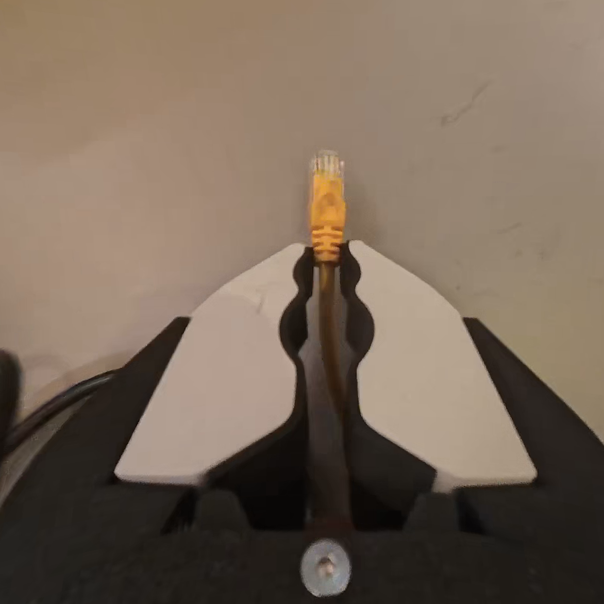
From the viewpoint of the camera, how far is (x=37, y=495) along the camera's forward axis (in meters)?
0.065

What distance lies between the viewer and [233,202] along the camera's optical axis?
0.173 metres

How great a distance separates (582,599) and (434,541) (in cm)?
1.7

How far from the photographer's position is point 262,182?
17.3cm

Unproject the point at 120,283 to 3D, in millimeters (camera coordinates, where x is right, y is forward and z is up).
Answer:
(-73, 174, 8)

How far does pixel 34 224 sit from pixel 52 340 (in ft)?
0.167

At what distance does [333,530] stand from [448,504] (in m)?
0.103

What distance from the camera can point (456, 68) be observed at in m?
0.170

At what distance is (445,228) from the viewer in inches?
6.31

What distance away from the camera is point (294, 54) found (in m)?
0.180

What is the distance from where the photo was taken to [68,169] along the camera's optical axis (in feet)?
0.606

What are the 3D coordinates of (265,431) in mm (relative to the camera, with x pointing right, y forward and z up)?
(-6, 71, -21)

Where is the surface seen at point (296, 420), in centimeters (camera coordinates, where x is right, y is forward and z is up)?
(-0.1, 7.3, -2.0)

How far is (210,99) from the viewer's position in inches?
7.16

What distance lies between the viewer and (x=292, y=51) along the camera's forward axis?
0.181m
